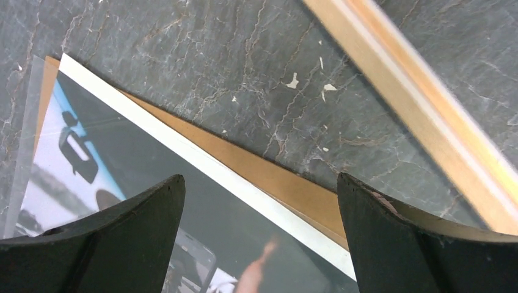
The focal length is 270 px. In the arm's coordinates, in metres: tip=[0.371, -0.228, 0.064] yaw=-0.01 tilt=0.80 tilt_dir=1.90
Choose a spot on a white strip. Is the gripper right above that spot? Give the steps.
White strip: at (256, 198)
Where the gripper would land: (282, 163)
Gap right in the picture ≈ -0.021 m
Gap up in the picture ≈ -0.028 m
Picture right, in the arm's axes = (cos(yaw), sin(yaw)) = (cos(-0.01), sin(-0.01)) = (1.000, -0.010)
Picture up, in the arm's axes = (-sin(yaw), cos(yaw)) = (0.010, 1.000)
Move = gap right * picture right + gap up * picture up = -0.021 * (1.000, -0.010) + (-0.028) * (0.010, 1.000) = (-0.021, -0.028) m
Target = tip + move = (0.371, -0.228) + (-0.021, -0.028) = (0.350, -0.256) m
Length of the move = sqrt((-0.021)^2 + (-0.028)^2) = 0.035 m
Lined up (within 0.02 m)? 0.035 >= 0.02, so no
